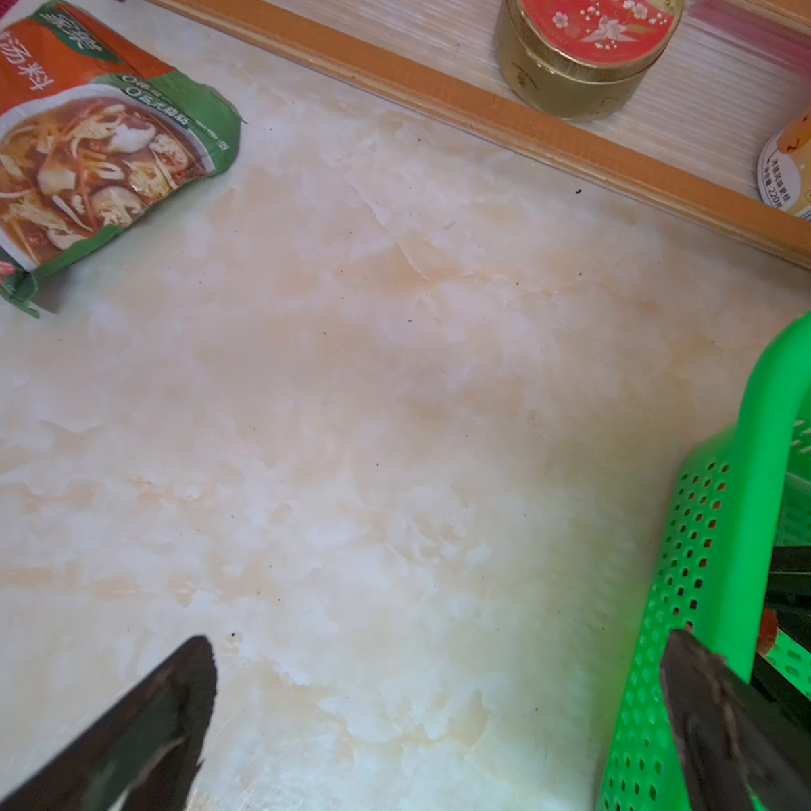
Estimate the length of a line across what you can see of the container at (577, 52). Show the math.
Actual span ≈ 8.7 cm
Edges: (497, 60), (655, 60)
Span in the image = 655 − 497 = 158 px
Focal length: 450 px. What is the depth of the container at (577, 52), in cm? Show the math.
Distance from the camera = focal length × actual span ÷ span in the image = 450 × 8.7 ÷ 158 = 24.8 cm
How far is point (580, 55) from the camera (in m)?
0.240
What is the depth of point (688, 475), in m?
0.222
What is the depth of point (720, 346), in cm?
25.7
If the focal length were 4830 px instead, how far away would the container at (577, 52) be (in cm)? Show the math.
Distance from the camera = focal length × actual span ÷ span in the image = 4830 × 8.7 ÷ 158 = 266.0 cm
